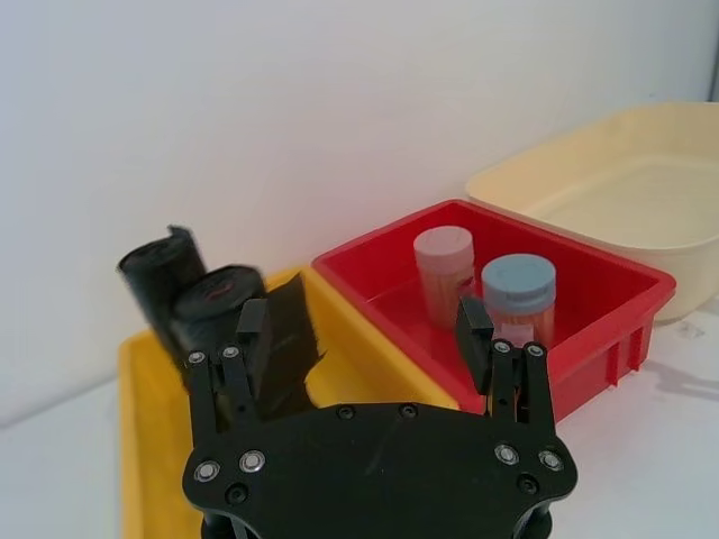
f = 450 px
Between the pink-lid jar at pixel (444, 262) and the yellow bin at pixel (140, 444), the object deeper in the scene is the pink-lid jar.
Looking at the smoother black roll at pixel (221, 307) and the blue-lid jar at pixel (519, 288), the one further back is the blue-lid jar.
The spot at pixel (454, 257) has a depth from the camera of 14.3 inches.
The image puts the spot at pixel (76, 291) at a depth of 16.4 inches.
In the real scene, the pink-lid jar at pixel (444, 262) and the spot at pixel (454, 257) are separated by 0.4 inches, point to point.
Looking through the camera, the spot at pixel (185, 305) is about 8.4 inches away.
